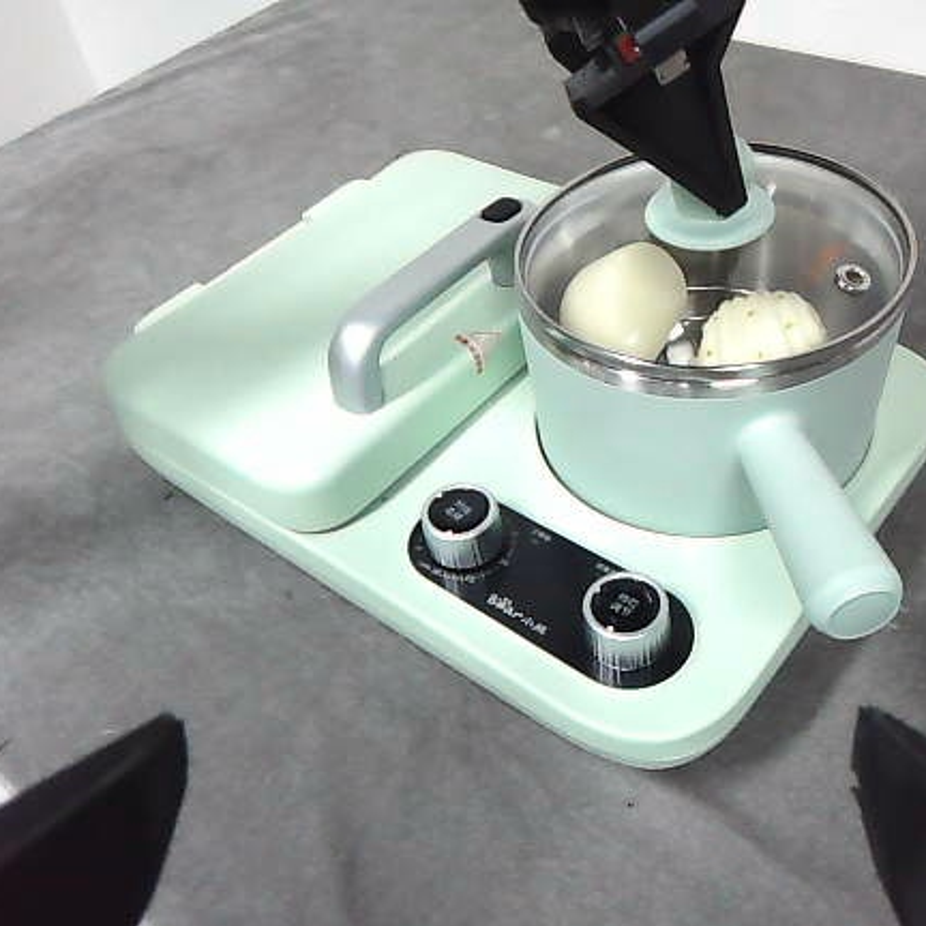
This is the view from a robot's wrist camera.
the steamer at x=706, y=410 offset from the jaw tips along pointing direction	238 mm
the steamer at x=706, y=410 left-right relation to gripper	right
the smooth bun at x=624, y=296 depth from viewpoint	418 mm
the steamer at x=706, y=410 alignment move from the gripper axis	right: 68 mm, then down: 21 mm
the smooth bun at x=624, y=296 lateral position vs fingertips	right: 46 mm
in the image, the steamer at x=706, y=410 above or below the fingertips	above
